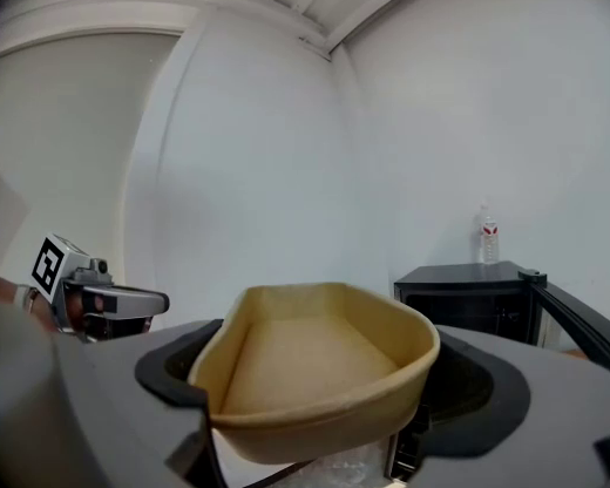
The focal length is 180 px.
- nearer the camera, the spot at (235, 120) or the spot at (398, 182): the spot at (235, 120)
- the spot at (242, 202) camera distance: 24.0 in
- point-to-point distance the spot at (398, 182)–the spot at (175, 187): 36.6 in
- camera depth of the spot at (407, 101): 26.8 in
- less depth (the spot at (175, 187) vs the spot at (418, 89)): the spot at (175, 187)
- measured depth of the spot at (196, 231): 20.3 in
